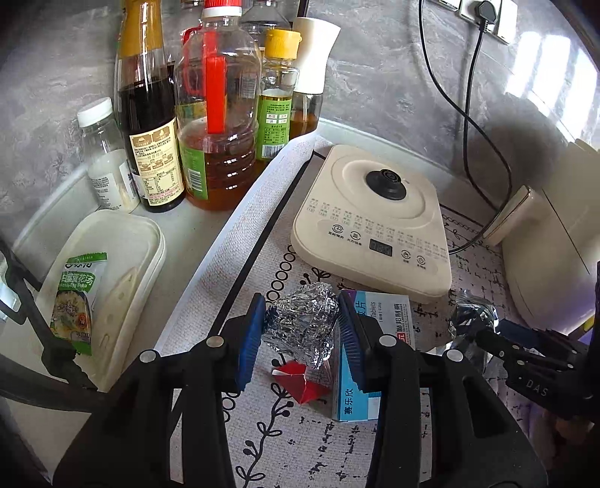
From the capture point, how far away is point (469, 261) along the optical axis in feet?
0.85

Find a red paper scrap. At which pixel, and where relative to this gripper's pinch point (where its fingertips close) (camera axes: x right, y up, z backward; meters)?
(300, 383), offset (0.001, -0.066, -0.010)

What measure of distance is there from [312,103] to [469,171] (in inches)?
10.79

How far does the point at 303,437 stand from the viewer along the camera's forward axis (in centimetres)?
12.0

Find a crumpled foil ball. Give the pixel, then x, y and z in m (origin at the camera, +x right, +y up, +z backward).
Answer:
[302, 325], at (0.001, -0.039, -0.102)

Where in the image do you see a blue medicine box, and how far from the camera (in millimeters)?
(359, 403), 122 millimeters

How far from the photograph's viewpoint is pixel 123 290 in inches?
5.76

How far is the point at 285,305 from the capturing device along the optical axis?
0.356 feet

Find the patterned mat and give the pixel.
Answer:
(300, 443)

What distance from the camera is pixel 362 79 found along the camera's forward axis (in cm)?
26.4

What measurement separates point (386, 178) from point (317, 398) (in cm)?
24.1

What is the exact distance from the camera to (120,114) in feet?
0.46

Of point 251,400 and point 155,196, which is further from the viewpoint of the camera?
point 155,196

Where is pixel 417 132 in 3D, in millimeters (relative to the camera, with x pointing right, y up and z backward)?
(181, 166, -292)

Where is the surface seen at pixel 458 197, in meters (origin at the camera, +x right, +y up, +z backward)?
(0.269, 0.072, -0.317)

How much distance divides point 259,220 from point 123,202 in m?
0.16

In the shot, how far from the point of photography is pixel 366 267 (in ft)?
0.62

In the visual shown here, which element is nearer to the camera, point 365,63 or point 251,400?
point 251,400

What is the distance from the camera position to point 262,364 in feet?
0.50

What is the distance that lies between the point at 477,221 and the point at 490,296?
16.2 cm

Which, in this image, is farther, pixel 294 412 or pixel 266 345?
pixel 266 345
